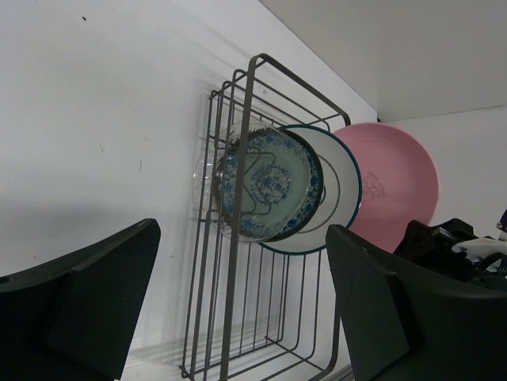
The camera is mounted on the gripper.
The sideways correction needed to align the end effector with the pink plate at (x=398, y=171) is 8 in to the right.
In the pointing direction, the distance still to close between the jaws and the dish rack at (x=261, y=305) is 4 in.
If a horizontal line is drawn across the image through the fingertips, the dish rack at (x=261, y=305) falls below it.
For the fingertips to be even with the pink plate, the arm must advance 9 in.
